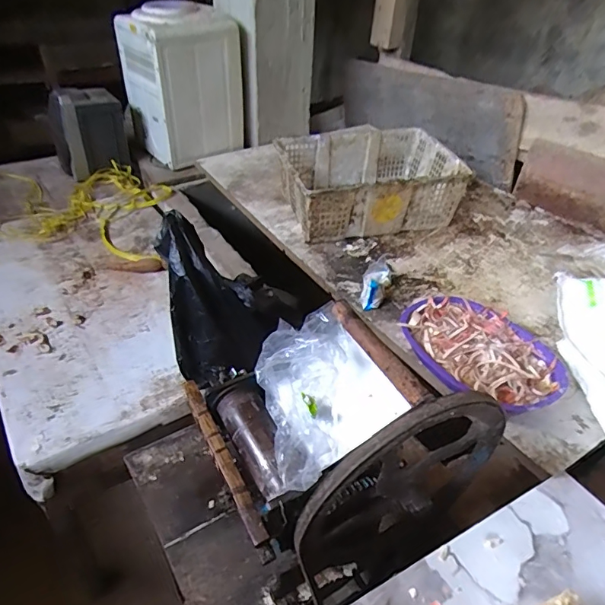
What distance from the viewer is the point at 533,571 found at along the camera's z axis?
0.435 metres

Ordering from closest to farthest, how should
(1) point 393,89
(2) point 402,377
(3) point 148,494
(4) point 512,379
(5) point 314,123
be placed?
(2) point 402,377
(3) point 148,494
(4) point 512,379
(1) point 393,89
(5) point 314,123

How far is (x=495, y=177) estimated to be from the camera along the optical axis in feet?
5.225

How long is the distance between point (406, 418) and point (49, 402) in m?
0.730

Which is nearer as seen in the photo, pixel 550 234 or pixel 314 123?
pixel 550 234

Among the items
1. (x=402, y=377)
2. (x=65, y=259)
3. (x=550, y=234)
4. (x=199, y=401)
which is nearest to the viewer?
(x=402, y=377)

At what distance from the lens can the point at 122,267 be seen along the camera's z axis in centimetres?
120.5

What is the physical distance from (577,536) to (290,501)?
0.284m

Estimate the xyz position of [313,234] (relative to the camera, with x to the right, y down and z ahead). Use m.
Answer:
(0.026, -0.181, 1.257)

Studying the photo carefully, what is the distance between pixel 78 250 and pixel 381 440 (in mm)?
1116

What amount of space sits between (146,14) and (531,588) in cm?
169.0

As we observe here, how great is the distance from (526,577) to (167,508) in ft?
1.623

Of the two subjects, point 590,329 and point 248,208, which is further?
point 248,208

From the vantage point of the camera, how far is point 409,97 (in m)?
1.749

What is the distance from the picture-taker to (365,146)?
1473mm

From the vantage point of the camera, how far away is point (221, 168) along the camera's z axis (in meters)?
1.645

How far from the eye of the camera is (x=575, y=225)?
1394 mm

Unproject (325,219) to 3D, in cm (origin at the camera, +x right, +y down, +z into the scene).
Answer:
(5.8, -21.5, 123.3)

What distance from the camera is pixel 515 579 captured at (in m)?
0.427

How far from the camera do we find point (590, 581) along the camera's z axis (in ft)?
1.398

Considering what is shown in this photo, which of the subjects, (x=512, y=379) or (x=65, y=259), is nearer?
(x=512, y=379)

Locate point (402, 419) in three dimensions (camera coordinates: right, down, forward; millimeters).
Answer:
(87, 103, 409)

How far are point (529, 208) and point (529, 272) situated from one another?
346 millimetres
